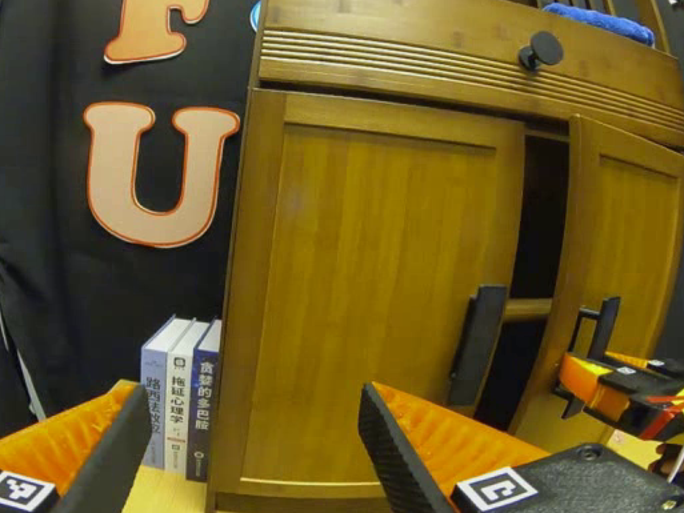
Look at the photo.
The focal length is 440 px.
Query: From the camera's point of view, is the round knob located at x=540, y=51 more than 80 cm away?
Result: no
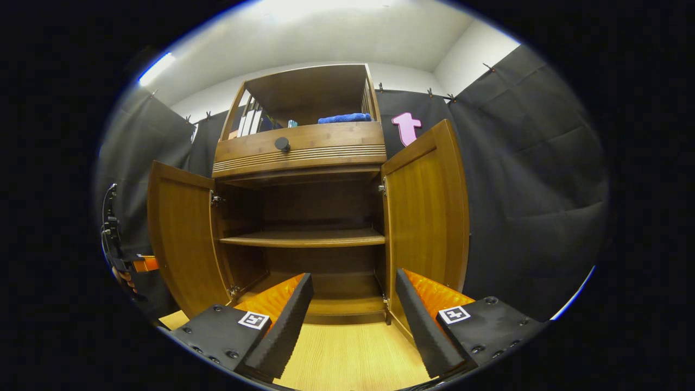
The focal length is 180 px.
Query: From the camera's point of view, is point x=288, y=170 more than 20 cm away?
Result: yes
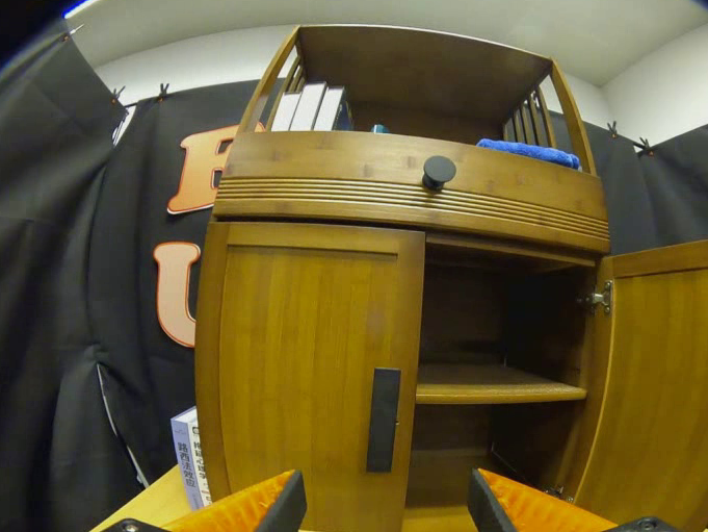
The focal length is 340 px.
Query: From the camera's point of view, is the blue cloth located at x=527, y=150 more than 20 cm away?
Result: yes
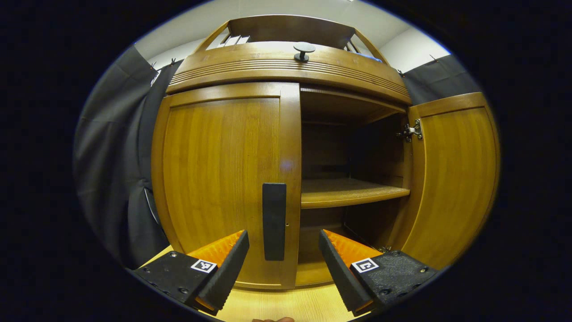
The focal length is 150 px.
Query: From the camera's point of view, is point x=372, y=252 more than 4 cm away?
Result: yes
